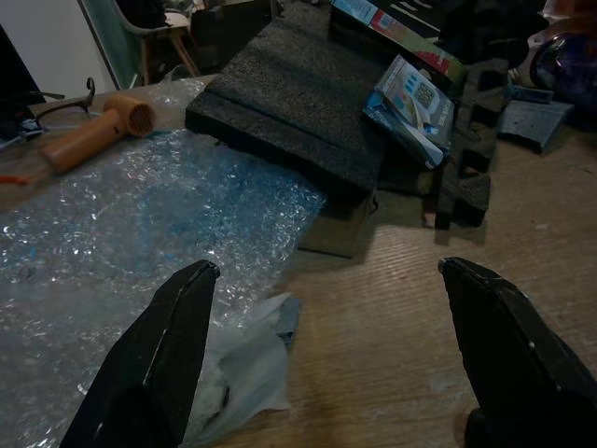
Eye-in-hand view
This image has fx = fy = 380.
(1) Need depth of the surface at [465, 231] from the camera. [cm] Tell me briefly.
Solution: The camera is separated from the surface at [465, 231] by 26.8 centimetres.
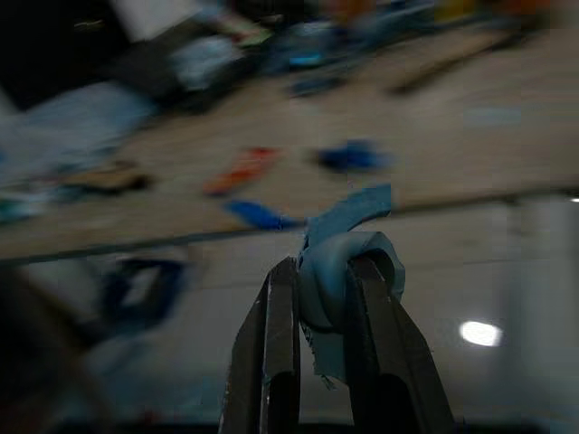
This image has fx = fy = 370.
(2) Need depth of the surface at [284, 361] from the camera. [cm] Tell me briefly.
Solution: The camera is separated from the surface at [284, 361] by 6.9 centimetres.
